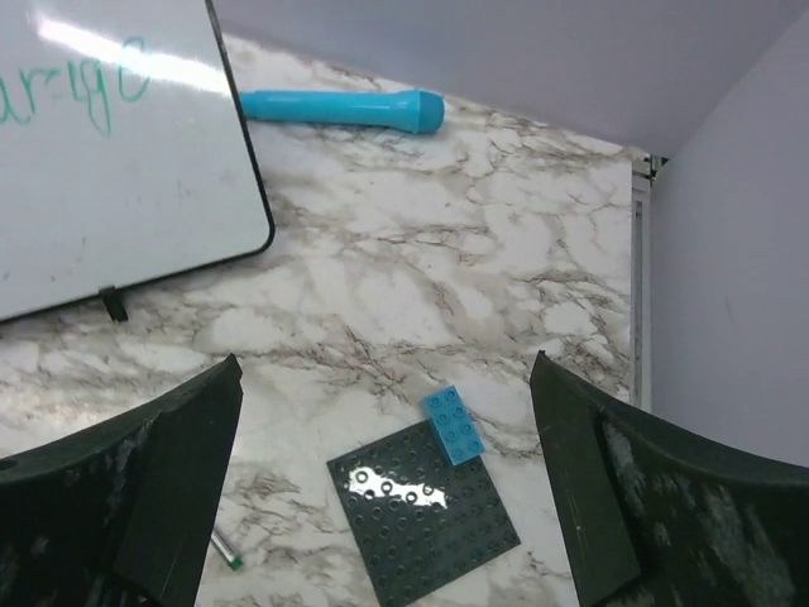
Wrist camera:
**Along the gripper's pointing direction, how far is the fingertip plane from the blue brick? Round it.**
12 cm

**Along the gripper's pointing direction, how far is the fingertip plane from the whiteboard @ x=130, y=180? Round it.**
27 cm

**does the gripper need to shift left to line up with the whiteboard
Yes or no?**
yes

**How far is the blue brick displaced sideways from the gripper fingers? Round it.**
right by 5 cm

